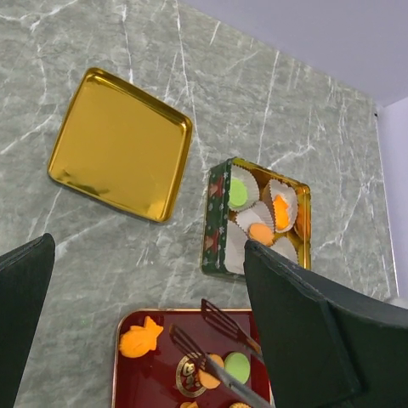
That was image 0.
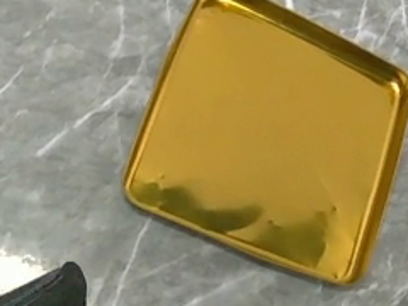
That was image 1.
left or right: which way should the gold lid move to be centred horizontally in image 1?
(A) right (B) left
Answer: (B) left
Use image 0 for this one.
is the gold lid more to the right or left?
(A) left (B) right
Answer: (A) left
